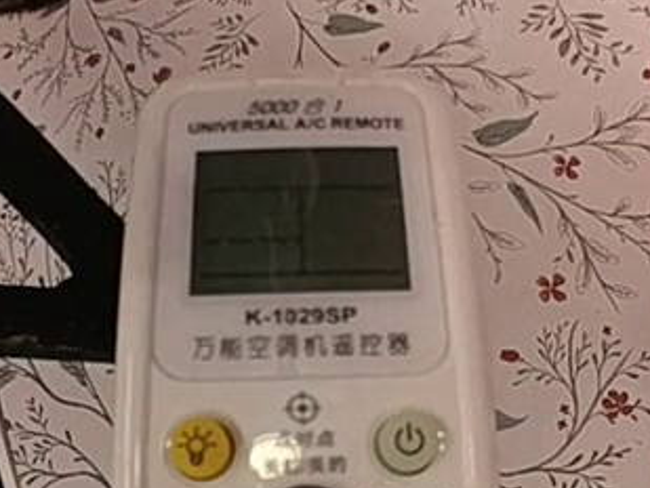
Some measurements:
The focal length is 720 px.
Input: Tell me which of the spot at pixel (562,398) and the spot at pixel (489,436) is more distant from the lens.
Output: The spot at pixel (562,398)
Input: Tell me which of the spot at pixel (13,398) and the spot at pixel (444,207) is more distant from the lens.
Output: The spot at pixel (13,398)
Input: Tell me which of the spot at pixel (438,446) and the spot at pixel (611,72) is more distant from the lens.
Output: The spot at pixel (611,72)
Input: I'm wondering how far the spot at pixel (13,398) is from the spot at pixel (444,207). Report lengths in centimetres.
Output: Roughly 30.7 centimeters
Input: What's the distance to the spot at pixel (425,373) from the camera position, in centimetres?
Output: Roughly 8.6 centimeters
Input: Can you estimate how far the spot at pixel (425,373) is from the spot at pixel (489,436), in centimetres?
Output: Roughly 1.1 centimeters
Input: Please compute the straight-line distance between the spot at pixel (611,72) and the spot at pixel (562,398). Report lengths in centimetres.
Output: Roughly 17.3 centimeters
